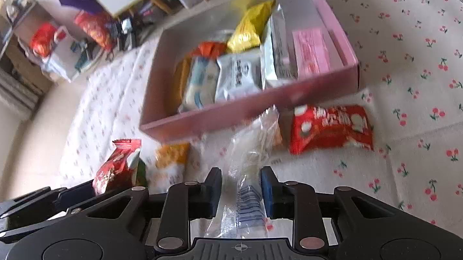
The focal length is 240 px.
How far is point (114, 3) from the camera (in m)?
1.094
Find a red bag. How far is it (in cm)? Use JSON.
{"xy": [317, 127], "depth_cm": 20.8}
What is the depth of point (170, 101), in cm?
32.4
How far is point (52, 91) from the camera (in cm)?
179.1
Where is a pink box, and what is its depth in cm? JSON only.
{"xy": [305, 6], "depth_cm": 32.9}
